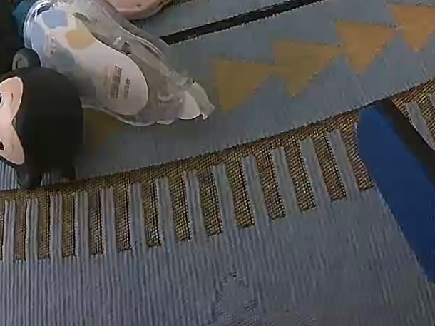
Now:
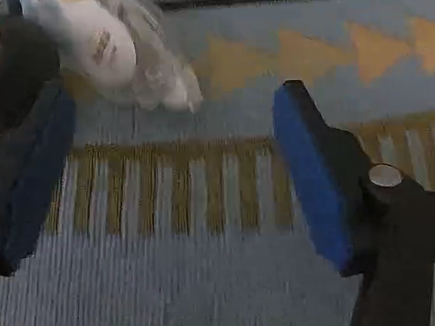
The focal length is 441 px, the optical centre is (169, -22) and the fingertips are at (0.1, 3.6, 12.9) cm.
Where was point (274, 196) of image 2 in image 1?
[293, 182]
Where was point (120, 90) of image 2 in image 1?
[139, 116]
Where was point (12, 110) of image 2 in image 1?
[47, 150]
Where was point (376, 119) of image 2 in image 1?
[375, 100]
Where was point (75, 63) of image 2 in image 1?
[94, 100]
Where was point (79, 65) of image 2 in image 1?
[97, 100]
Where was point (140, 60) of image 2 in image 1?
[151, 86]
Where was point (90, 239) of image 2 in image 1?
[134, 255]
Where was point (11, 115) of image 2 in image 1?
[46, 154]
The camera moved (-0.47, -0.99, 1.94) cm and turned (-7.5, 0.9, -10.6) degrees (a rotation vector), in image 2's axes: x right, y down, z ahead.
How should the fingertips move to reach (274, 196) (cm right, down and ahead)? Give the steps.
Same point in image 1: (293, 182)
Lens distortion: significant, but it mostly cancels in the depth
With the camera's turn undone = (293, 182) rotated by (7.5, -0.9, 10.6) degrees = (247, 132)
Disparity in y = 132 - 196 = -64 px
Pixels from centre = 132 - (-22) = 154 px
Depth = (focal length · move down - pixels from centre · move ahead) / disparity = (441 · (-0.99) - 154 · 1.94) / (-64) = (-436.59 - 298.76) / (-64) = -735.35 / (-64) = 11.5 cm
Right of the camera ≈ 3.1 cm
Down from the camera ≈ 6.4 cm
Offset = (right, down, depth) - fingertips = (3.1, 6.4, 11.5) - (0.1, 3.6, 12.9) = (3.0, 2.8, -1.4) cm
Would the fingertips close on that exact spot? no
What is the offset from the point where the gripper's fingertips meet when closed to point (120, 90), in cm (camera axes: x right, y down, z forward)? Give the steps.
Same point in image 1: (139, 116)
Lens distortion: small
With the camera's turn undone = (139, 116) rotated by (7.5, -0.9, 10.6) degrees = (114, 47)
Disparity in y = 47 - 90 = -43 px
Pixels from centre = 47 - (-22) = 69 px
Depth = (focal length · move down - pixels from centre · move ahead) / disparity = (441 · (-0.99) - 69 · 1.94) / (-43) = (-436.59 - 133.86) / (-43) = -570.45 / (-43) = 13.3 cm
Right of the camera = (x - centre x) · depth / focal length = (120 - 169) · 13.3 / 441 = -1.5 cm
Down from the camera = (y - centre y) · depth / focal length = (90 - (-22)) · 13.3 / 441 = 3.4 cm
Offset = (right, down, depth) - fingertips = (-1.5, 3.4, 13.3) - (0.1, 3.6, 12.9) = (-1.6, -0.2, 0.4) cm
Would the fingertips close on that exact spot? yes
